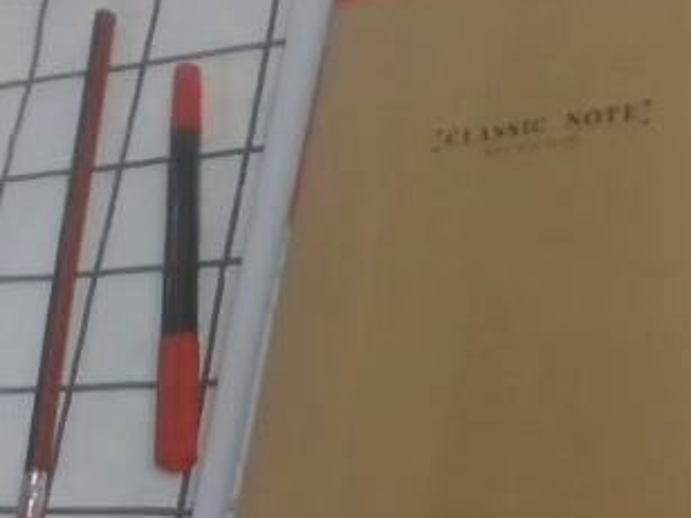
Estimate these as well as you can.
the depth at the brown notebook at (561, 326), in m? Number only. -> 0.317
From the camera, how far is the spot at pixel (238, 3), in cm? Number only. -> 45.5
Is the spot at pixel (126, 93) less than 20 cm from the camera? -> no
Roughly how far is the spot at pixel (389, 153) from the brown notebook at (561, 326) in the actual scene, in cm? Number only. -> 7.5
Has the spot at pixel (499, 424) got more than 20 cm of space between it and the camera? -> yes
